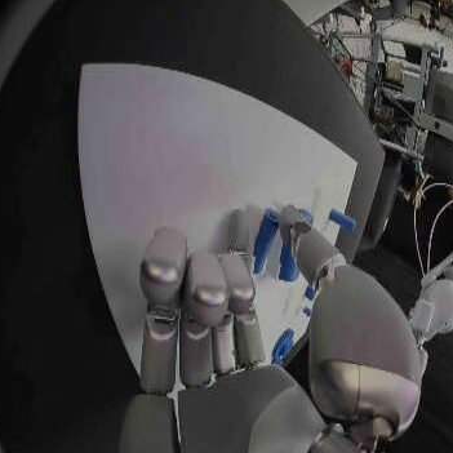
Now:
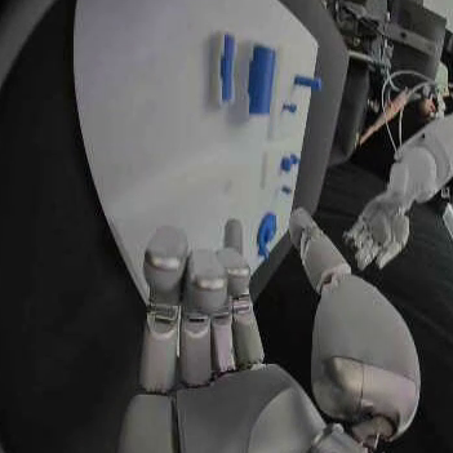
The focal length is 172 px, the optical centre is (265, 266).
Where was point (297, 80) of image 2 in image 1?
[332, 215]
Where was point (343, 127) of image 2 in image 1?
[374, 214]
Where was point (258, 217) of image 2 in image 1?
[277, 335]
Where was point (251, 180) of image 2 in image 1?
[273, 313]
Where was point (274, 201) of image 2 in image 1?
[294, 319]
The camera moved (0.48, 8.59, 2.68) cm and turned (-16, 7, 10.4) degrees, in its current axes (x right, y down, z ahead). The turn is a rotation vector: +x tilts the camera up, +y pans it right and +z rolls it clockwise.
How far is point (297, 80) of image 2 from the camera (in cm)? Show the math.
In image 1: (332, 215)
Lens distortion: too large to triangulate
Depth ≈ 20.5 cm
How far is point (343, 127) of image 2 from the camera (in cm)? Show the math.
In image 1: (374, 214)
Lens distortion: too large to triangulate
Depth ≈ 114.7 cm
